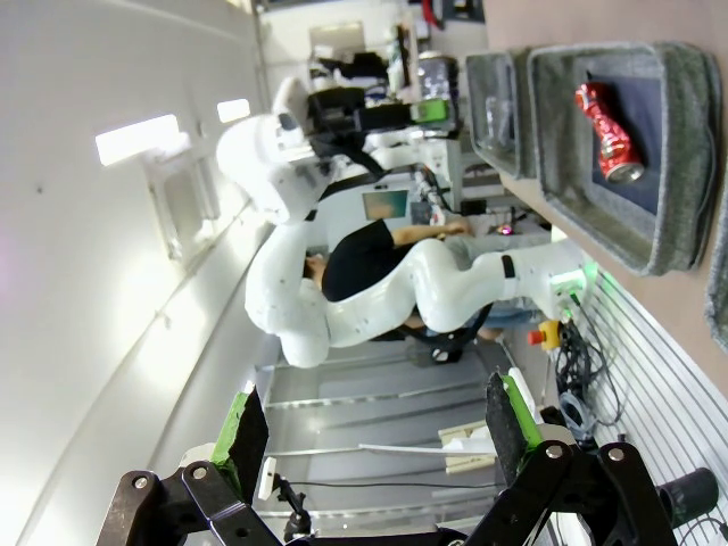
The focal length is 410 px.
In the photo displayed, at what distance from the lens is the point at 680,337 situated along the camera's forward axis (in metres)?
0.364

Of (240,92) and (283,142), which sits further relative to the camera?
(240,92)

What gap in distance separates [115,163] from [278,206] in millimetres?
2031

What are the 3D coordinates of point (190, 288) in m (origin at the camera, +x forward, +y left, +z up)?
(2.871, 1.241, -0.031)

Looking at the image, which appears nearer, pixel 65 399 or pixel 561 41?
pixel 561 41

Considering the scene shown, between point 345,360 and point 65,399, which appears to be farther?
point 345,360

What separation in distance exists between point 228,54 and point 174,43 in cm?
128.2

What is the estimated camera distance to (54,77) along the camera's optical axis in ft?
4.864

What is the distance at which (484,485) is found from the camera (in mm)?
3090

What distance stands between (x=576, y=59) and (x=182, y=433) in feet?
9.180

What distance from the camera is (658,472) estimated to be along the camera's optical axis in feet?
1.854

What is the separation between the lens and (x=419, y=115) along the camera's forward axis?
0.466 meters

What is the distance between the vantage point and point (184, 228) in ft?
9.398

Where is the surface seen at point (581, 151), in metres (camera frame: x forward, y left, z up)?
(0.521, -0.320, 0.191)

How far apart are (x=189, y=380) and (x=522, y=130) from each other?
2698 millimetres

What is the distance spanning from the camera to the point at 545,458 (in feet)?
0.292

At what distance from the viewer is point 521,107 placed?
1.876ft
